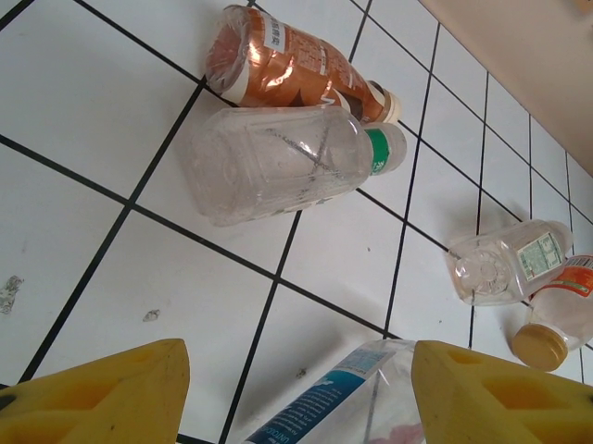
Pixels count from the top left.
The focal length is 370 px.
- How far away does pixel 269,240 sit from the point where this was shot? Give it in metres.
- about 0.243 m
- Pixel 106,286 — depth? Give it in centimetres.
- about 18.6 cm
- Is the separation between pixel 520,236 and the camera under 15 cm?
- no
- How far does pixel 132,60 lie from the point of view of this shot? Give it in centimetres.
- about 22.6 cm
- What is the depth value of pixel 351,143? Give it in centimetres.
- about 23.4 cm
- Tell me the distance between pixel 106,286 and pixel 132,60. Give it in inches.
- about 5.5 in
